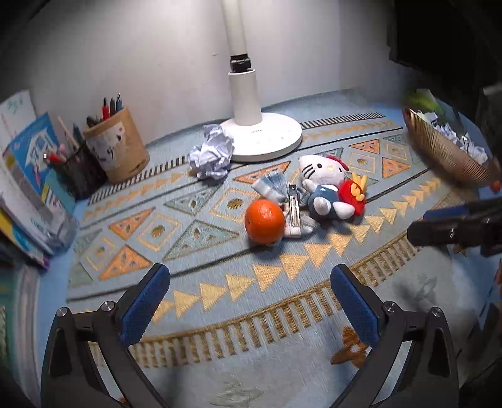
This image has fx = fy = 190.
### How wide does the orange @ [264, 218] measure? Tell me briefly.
About 35 mm.

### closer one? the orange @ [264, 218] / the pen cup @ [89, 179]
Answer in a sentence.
That's the orange.

